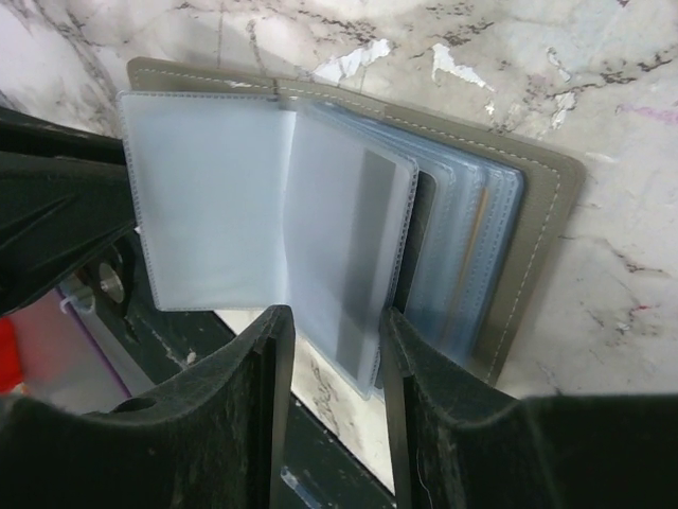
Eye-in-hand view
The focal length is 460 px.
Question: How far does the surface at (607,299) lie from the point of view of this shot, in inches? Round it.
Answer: About 5 inches

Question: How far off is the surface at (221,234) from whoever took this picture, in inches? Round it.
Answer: About 7 inches

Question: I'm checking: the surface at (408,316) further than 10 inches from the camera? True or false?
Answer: False

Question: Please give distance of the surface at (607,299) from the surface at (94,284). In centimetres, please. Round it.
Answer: About 35 centimetres

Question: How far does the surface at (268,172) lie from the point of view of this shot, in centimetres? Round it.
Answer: About 16 centimetres

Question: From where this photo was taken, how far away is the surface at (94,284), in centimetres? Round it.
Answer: About 35 centimetres

